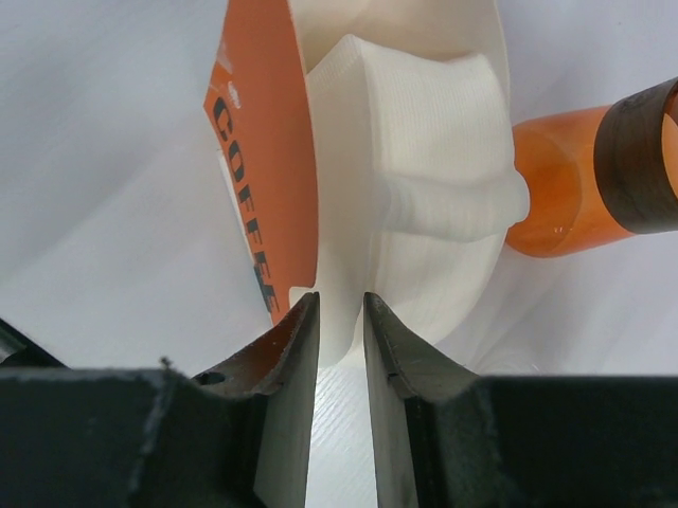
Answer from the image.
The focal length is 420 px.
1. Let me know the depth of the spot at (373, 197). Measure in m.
Around 0.119 meters.
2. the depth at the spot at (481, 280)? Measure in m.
Around 0.141 meters.
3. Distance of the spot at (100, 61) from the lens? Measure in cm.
Around 19.5 centimeters.
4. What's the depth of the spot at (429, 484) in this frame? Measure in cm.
Around 5.2 centimeters.
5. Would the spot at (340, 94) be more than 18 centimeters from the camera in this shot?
Nope.
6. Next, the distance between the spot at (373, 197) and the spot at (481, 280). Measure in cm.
Around 5.1 centimeters.
